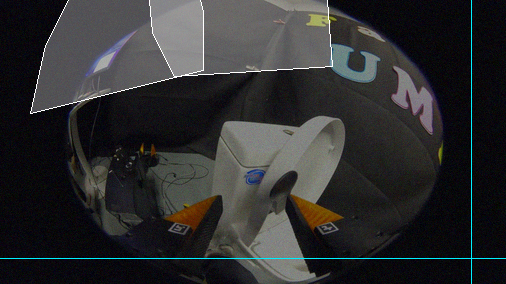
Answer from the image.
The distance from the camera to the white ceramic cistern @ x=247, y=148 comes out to 19.2 cm.
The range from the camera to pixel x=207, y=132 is 111.3 cm.
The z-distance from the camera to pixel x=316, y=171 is 41.4 cm.
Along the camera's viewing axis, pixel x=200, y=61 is 69.7 cm out.
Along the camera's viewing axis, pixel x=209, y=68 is 77.5 cm out.
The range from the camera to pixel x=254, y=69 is 95.9 cm.
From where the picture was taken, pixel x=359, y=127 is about 52.4 cm away.
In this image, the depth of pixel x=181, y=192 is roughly 71.4 cm.
